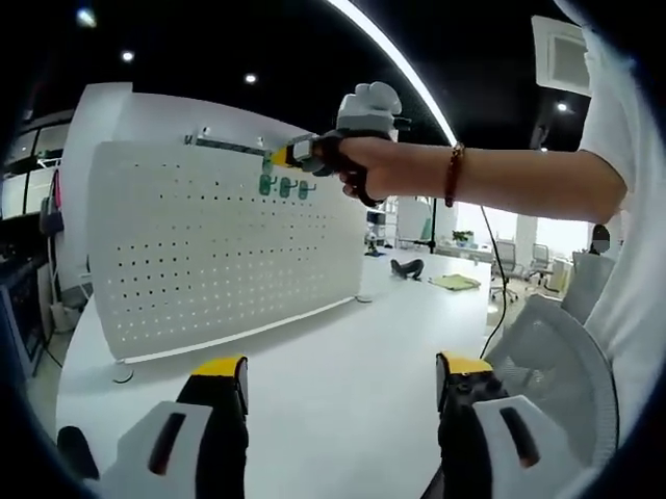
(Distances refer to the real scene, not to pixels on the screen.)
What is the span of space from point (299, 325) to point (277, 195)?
0.30 m

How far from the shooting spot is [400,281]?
97.2 cm

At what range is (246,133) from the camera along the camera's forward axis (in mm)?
2552

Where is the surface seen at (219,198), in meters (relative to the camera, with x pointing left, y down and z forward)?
(0.212, -0.101, 0.342)

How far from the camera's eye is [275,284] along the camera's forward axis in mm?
471

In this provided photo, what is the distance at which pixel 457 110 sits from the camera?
2.58 meters

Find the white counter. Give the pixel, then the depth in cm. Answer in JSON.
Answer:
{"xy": [354, 363], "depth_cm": 36.8}

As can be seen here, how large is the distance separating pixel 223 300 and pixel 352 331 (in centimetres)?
29.5

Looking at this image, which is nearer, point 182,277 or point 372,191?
point 372,191

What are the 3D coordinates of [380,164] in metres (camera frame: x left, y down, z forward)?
(-0.043, -0.091, 0.208)

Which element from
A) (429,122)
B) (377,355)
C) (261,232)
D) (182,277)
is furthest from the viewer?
(429,122)

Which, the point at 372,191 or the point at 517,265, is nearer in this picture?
the point at 372,191

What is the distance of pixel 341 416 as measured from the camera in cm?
23.8

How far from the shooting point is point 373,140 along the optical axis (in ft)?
0.69

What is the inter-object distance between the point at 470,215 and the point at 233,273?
5661 millimetres

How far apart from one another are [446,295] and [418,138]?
430.4cm

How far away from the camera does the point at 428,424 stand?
21.2 cm

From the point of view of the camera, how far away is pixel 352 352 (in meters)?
0.40
